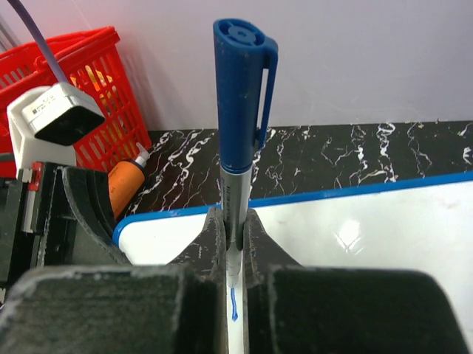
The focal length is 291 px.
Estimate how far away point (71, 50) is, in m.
0.422
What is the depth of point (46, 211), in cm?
20.3
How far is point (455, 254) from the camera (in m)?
0.174
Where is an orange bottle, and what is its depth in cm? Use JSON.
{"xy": [129, 180], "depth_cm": 49.5}
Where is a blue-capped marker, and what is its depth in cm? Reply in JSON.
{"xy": [240, 110], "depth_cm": 7.4}
